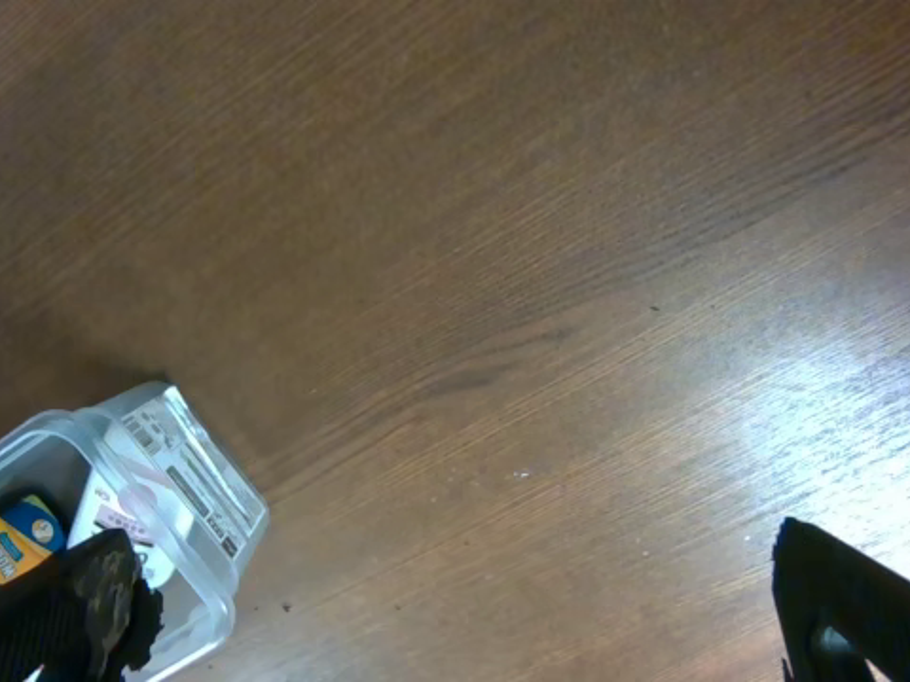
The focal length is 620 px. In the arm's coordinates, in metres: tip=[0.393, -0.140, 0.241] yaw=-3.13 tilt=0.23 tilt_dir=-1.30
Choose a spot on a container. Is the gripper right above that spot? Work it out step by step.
Container: pixel (137, 438)
Going straight down, the gripper lands at: (463, 309)
Error right in the image ~ -0.158 m
Error up in the image ~ -0.055 m
Image right, in the arm's axes = (cos(yaw), sin(yaw)) = (cos(-3.13), sin(-3.13)) = (-1.000, -0.012)
Image up, in the arm's axes = (-sin(yaw), cos(yaw)) = (0.012, -1.000)
Move = error right * image right + error up * image up = -0.158 * (-1.000, -0.012) + (-0.055) * (0.012, -1.000) = (0.157, 0.057) m
New position = tip + move = (0.393, -0.140) + (0.157, 0.057) = (0.550, -0.083) m
Length of the move = sqrt(0.157**2 + 0.057**2) = 0.167 m
Lined up (within 0.02 m)? 0.167 >= 0.02, so no
